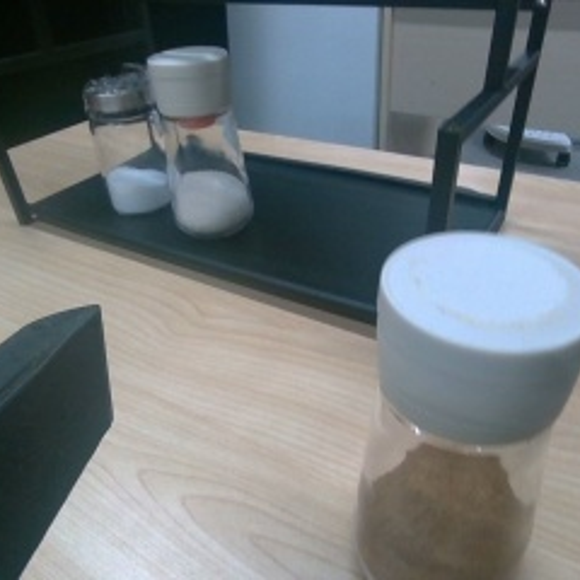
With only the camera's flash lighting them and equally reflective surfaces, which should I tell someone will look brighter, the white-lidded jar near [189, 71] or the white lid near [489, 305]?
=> The white lid
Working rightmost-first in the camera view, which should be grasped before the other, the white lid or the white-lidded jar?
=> The white lid
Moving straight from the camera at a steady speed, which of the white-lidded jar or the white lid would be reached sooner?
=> The white lid
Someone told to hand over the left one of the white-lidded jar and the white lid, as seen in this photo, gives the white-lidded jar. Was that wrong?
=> No
